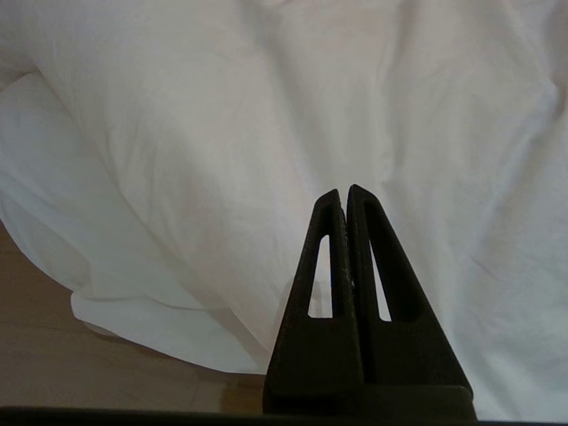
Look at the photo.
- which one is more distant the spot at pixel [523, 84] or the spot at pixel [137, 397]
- The spot at pixel [137, 397].
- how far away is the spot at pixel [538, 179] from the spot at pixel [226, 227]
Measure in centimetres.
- 20.0 centimetres.
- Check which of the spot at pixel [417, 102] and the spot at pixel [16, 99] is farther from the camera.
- The spot at pixel [16, 99].
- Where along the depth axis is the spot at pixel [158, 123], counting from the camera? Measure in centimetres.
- 25.2 centimetres.
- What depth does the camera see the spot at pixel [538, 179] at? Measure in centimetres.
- 23.6 centimetres.
